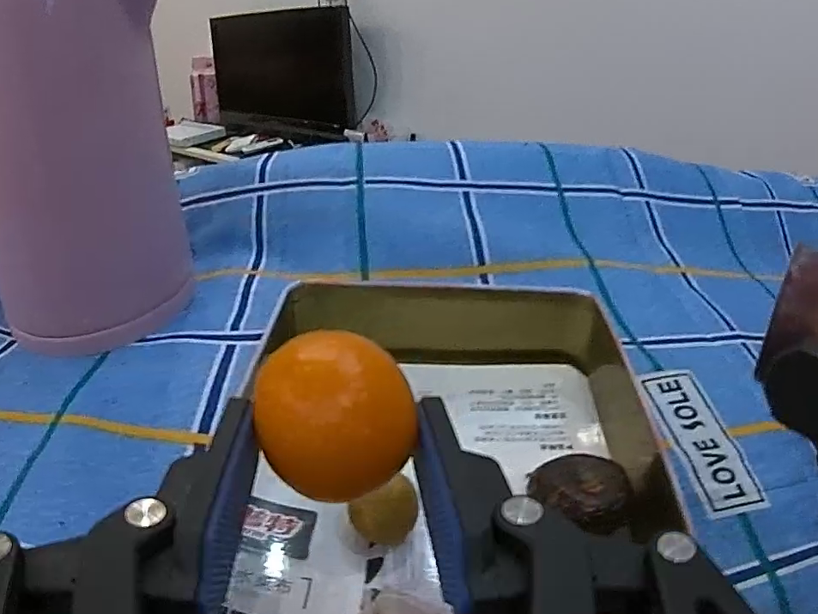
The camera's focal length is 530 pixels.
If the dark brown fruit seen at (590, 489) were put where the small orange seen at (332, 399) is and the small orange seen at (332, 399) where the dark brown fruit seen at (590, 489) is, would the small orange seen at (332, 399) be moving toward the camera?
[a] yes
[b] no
[b] no
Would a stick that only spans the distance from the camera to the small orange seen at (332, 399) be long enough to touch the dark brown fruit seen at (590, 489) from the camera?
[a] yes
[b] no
[b] no
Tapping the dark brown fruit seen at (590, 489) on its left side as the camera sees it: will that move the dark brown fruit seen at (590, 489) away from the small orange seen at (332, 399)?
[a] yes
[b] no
[a] yes
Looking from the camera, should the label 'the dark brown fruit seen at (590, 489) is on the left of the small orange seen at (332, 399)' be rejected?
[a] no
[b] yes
[b] yes
